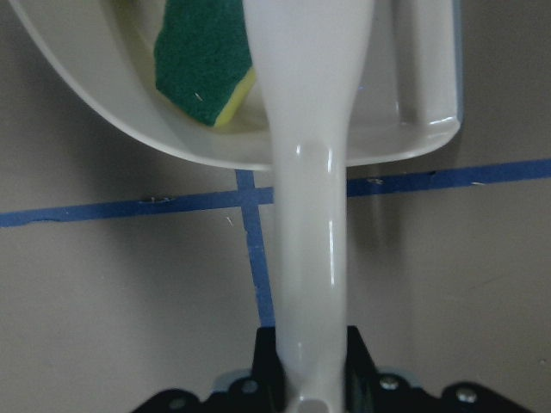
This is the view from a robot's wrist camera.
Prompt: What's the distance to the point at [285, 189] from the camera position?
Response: Estimated at 0.123 m.

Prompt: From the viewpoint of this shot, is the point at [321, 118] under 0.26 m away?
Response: yep

